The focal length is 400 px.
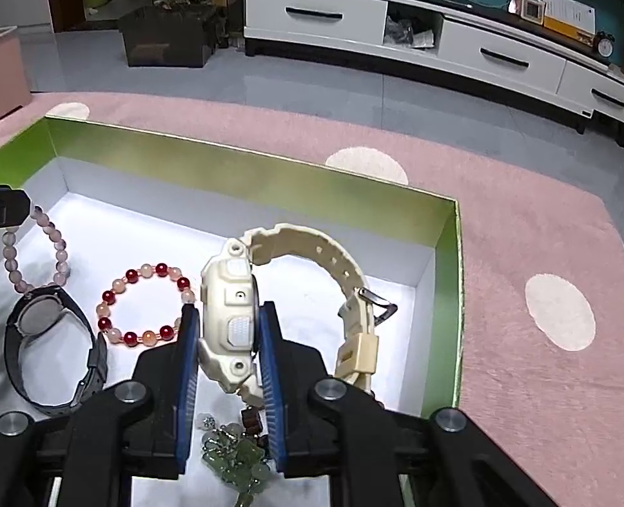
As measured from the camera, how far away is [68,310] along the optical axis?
0.651ft

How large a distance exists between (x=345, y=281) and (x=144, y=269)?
0.455 ft

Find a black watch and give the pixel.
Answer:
(53,349)

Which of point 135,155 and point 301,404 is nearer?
point 301,404

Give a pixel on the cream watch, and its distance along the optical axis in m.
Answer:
(229, 304), 0.108 m

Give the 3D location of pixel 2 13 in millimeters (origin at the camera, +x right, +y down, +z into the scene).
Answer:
(-2140, -1716, 1790)

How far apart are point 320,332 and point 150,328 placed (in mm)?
95

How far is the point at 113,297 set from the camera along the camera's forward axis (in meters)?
0.212

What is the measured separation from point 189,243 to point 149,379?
182 millimetres

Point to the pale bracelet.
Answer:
(37, 253)

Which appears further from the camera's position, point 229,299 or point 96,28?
point 96,28

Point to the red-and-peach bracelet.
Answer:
(146, 304)

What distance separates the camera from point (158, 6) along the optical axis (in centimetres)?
148.6

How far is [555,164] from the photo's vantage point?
1321 mm

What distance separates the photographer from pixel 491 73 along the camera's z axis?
57.56 inches

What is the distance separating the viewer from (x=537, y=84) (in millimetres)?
1441

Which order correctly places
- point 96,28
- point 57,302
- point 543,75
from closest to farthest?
point 57,302
point 543,75
point 96,28

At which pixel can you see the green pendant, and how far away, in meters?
(240, 466), 0.156 meters

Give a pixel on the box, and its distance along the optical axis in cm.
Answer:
(445, 299), 17.4 cm

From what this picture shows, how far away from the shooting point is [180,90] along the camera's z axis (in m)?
1.349

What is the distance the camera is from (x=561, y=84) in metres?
1.407

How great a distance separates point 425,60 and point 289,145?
1.436 metres

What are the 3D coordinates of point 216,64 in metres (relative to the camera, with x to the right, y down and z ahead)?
(-0.393, -0.821, 1.546)
